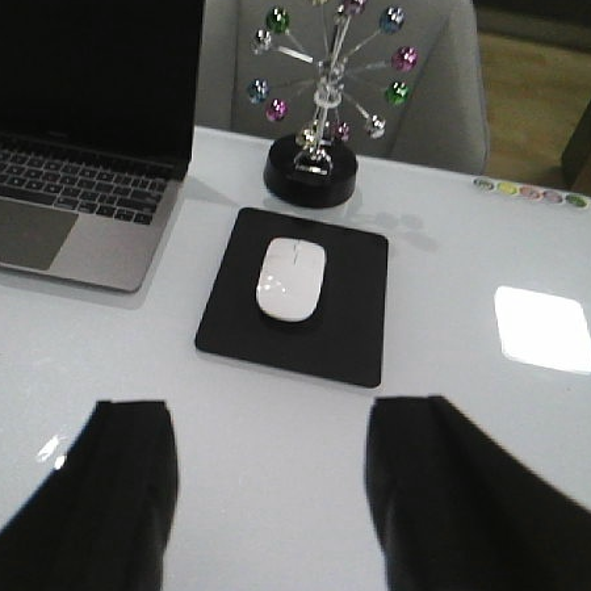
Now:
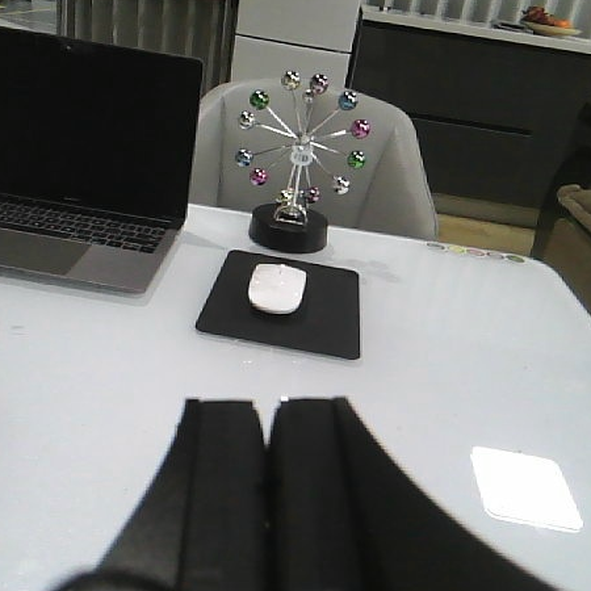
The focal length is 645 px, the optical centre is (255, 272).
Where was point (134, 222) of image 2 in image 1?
[129, 170]
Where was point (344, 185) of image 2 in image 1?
[379, 127]
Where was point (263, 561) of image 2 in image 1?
on the gripper
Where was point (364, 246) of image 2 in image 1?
[399, 190]
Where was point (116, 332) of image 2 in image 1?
[104, 357]
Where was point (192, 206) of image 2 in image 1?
[199, 133]
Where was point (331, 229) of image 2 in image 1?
[362, 162]
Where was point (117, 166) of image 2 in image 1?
[106, 99]
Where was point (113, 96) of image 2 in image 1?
[95, 14]
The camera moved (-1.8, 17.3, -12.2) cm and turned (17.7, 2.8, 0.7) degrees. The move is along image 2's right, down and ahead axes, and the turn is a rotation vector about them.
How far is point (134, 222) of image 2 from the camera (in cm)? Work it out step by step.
In image 1: (129, 170)
Lens distortion: small
Corrected for the turn = (129, 170) rotated by (-17.7, -2.8, -0.7) degrees = (96, 373)
Parallax in y = 373 - 222 = 151 px
Pixels from centre = 373 - 272 = 101 px
Depth = (focal length * move down - pixels from centre * move ahead) / parallax = (645 * 17.3 - 101 * (-12.2)) / 151 = (11158.5 - (-1232.2)) / 151 = 12390.7 / 151 = 82.1 cm
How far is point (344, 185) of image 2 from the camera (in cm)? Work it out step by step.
In image 1: (379, 127)
Lens distortion: small
Corrected for the turn = (379, 127) rotated by (-17.7, -2.8, -0.7) degrees = (344, 328)
Parallax in y = 328 - 185 = 143 px
Pixels from centre = 328 - 272 = 56 px
Depth = (focal length * move down - pixels from centre * move ahead) / parallax = (645 * 17.3 - 56 * (-12.2)) / 143 = (11158.5 - (-683.2)) / 143 = 11841.7 / 143 = 82.8 cm
